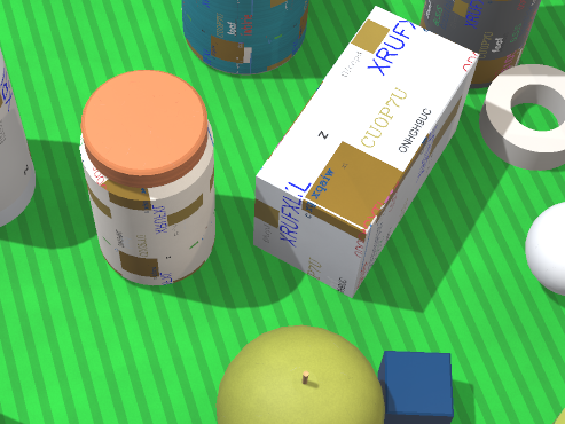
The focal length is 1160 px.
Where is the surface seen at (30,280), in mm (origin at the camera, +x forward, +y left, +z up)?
(614, 134, -36)

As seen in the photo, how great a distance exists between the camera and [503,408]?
59.1 centimetres

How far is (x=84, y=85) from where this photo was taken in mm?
677

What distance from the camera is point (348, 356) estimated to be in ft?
1.74

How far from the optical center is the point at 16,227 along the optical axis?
2.065ft

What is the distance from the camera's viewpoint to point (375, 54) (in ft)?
1.98

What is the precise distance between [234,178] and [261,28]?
0.08 metres

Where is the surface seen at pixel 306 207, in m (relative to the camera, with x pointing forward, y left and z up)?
(0.564, -0.012, 0.002)

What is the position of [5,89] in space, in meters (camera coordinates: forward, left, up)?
(0.557, 0.134, 0.059)

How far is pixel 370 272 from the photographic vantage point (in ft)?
2.05

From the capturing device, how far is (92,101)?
0.53m

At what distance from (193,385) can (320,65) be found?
0.697 feet

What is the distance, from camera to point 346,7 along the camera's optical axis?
71.2 centimetres

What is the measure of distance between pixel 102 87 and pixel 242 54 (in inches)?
5.67

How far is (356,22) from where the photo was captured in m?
0.71
